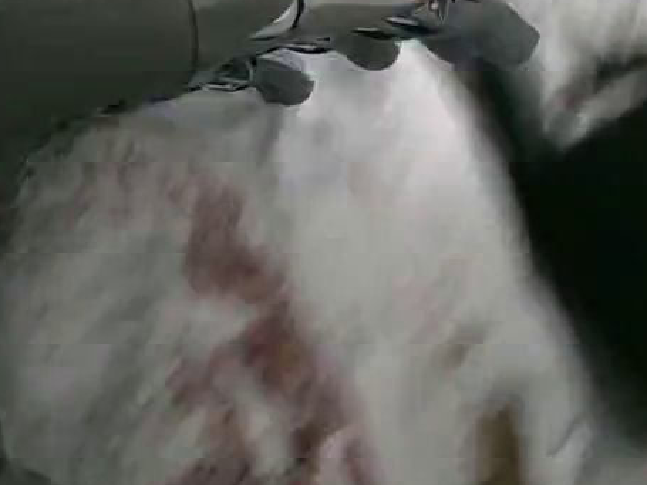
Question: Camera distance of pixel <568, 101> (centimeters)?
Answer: 29.5cm

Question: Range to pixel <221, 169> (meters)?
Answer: 0.193m

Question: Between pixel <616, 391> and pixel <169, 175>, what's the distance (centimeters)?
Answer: 21.3cm

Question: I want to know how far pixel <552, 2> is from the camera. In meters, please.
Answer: 0.308m

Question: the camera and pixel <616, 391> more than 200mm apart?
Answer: Yes

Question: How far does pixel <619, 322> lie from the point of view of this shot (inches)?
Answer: 10.2in

